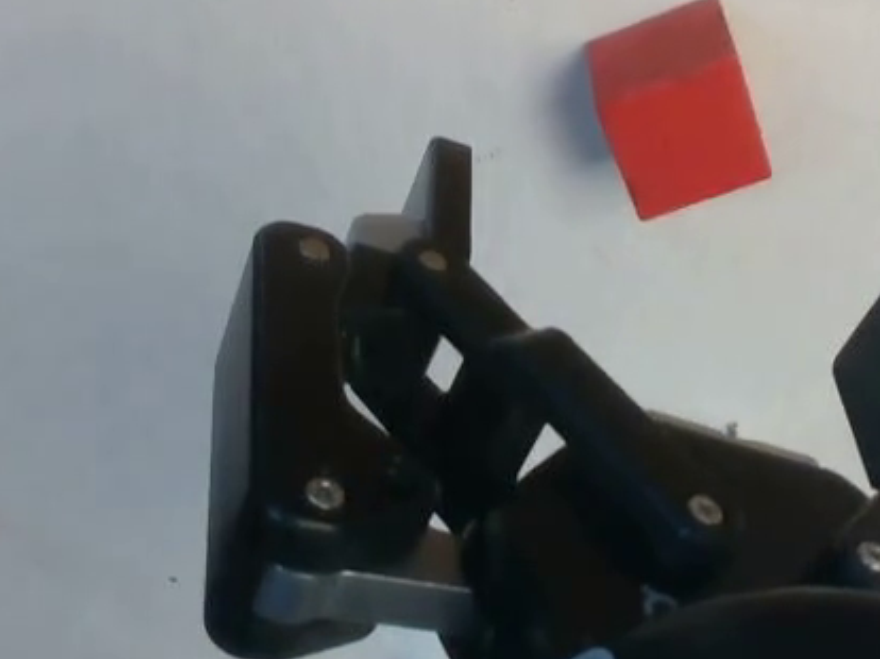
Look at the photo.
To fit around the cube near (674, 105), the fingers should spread 4.9 cm.
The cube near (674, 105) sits 43.2 cm from the camera.
